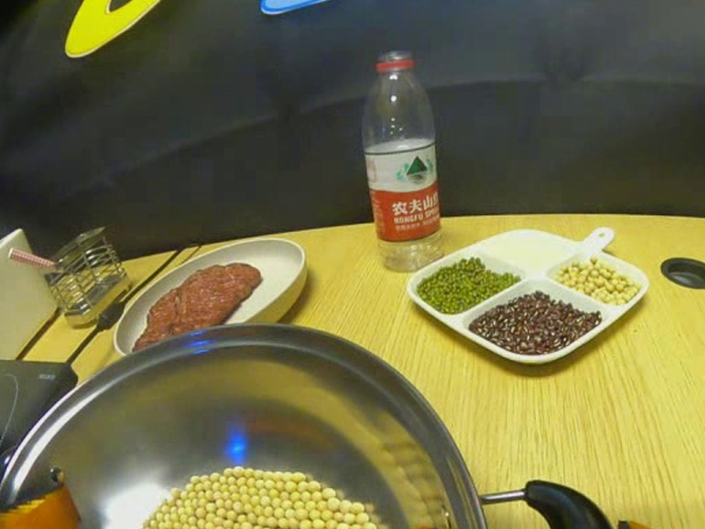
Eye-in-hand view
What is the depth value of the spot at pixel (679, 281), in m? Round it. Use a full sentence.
Seen from the camera, the spot at pixel (679, 281) lies at a depth of 0.29 m.
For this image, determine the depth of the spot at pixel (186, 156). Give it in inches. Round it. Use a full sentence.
The depth of the spot at pixel (186, 156) is 23 in.
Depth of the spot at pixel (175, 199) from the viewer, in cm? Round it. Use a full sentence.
Along the camera's viewing axis, the spot at pixel (175, 199) is 63 cm out.
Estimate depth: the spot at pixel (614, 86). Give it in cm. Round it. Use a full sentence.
Looking through the camera, the spot at pixel (614, 86) is about 38 cm away.
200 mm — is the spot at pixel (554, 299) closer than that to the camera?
no
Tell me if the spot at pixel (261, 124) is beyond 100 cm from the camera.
no
